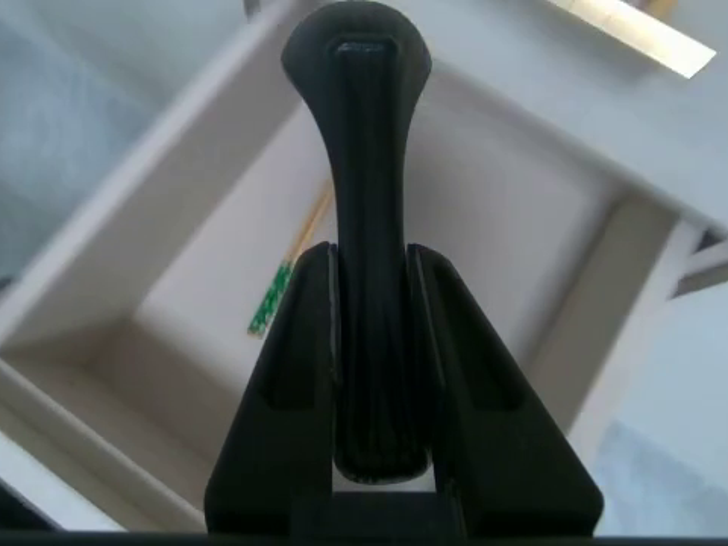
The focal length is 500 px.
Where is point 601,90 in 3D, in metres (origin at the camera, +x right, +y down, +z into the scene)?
(0.147, -0.114, 0.315)

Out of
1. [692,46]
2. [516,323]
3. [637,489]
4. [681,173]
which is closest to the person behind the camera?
[692,46]

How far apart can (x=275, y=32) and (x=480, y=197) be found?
0.238m

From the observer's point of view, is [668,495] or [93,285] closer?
[93,285]

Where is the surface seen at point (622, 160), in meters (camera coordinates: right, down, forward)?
(0.182, -0.080, 0.360)

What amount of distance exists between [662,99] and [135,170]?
0.335 m

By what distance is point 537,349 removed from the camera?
46.6 cm

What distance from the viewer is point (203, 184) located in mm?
426

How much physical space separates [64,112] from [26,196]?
0.182 m

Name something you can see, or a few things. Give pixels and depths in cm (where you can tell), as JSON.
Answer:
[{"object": "black utensil", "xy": [361, 167]}, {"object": "drawer floor", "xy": [520, 251], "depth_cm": 49.6}]

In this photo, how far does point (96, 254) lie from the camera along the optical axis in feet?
1.121

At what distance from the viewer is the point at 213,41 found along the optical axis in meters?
0.495

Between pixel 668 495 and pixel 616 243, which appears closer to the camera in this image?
pixel 616 243

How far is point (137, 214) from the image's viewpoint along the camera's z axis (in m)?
0.359

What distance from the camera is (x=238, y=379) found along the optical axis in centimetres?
44.3

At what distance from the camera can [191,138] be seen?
1.196 ft

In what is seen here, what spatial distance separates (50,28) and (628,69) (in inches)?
31.68

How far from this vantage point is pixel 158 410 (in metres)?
0.431
